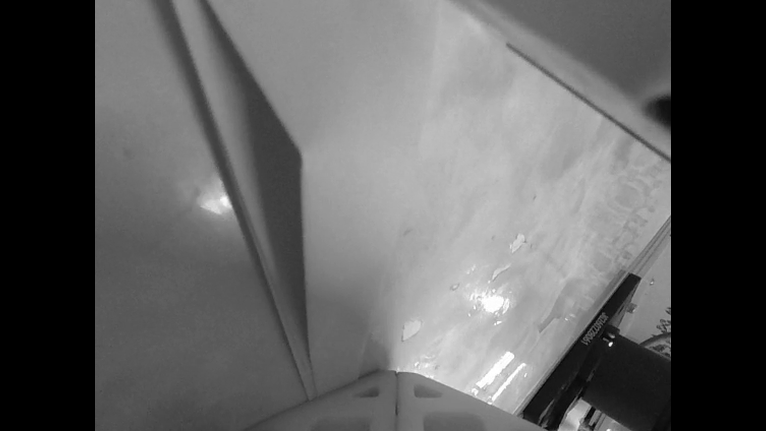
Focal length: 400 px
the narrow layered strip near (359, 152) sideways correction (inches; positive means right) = -0.2
